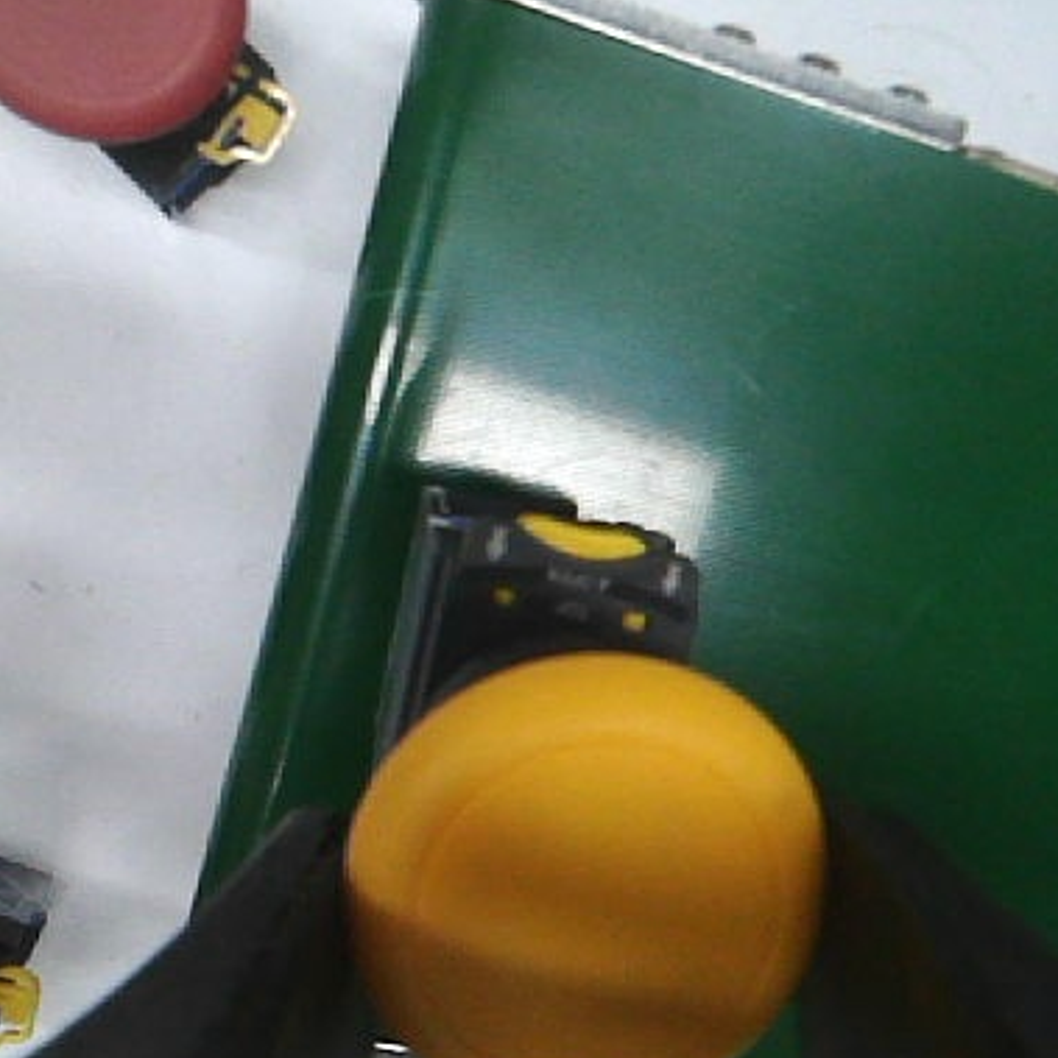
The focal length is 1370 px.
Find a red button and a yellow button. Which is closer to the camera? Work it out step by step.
Red button: at (104, 60), depth ≈ 17.7 cm
Yellow button: at (587, 850), depth ≈ 11.2 cm
Comparison: 11.2 < 17.7
Closer to the camera: yellow button
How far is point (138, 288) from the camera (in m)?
0.25
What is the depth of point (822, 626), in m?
0.21
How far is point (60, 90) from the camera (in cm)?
17.7
